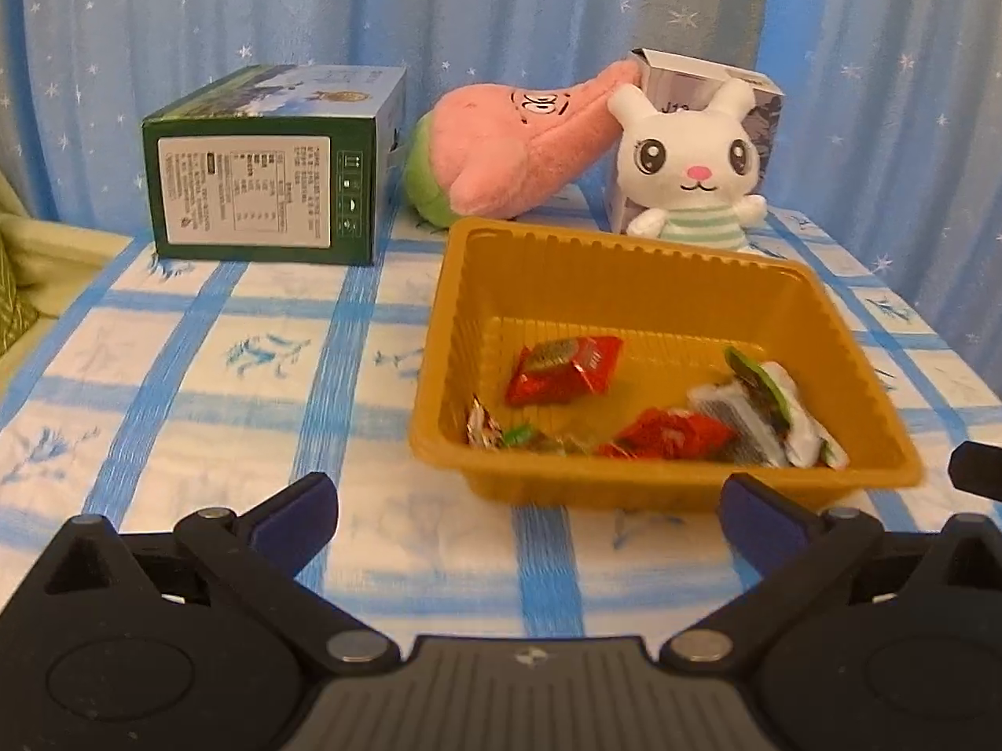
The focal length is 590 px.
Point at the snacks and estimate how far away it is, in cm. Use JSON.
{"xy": [570, 370], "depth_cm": 34.1}
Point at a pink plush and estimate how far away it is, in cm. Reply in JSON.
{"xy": [515, 142], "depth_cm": 49.7}
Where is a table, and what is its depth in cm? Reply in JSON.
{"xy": [177, 405], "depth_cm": 31.3}
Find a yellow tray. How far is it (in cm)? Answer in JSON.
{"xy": [625, 264], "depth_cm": 40.6}
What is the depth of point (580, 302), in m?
0.42
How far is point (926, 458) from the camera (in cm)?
36.0
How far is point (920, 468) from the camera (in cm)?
26.6
